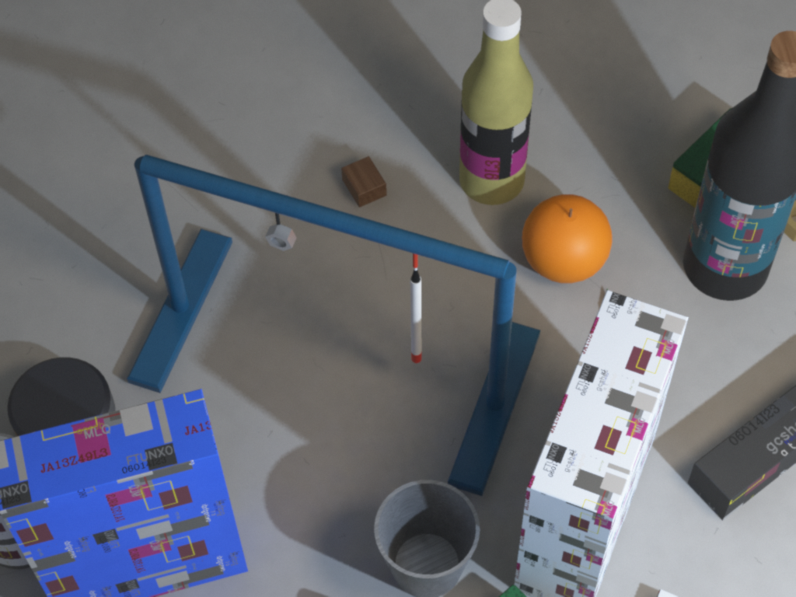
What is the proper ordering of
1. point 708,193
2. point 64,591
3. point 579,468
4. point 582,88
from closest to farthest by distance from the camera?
point 579,468
point 64,591
point 708,193
point 582,88

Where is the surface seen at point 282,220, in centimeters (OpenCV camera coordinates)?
(-10.4, -7.0, 148.5)

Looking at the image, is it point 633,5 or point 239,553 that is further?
point 633,5

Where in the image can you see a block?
(364, 181)

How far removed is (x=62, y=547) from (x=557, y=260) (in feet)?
1.583

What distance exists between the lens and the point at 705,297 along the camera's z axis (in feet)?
4.719

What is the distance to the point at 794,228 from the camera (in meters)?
1.453

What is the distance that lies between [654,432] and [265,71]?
52.3 centimetres

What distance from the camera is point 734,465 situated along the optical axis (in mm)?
1312

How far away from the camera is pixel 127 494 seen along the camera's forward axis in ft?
3.731

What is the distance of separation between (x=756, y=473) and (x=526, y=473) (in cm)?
18.5

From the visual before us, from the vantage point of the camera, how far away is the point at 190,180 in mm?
1230

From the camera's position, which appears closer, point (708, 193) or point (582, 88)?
point (708, 193)

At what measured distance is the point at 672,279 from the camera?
144.8 centimetres

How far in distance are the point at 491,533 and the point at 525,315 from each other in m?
0.205

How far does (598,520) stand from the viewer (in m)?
1.131

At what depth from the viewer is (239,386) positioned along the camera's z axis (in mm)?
1400

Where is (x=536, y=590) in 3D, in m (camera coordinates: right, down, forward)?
(0.108, 0.228, 1.286)

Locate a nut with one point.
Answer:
(281, 237)
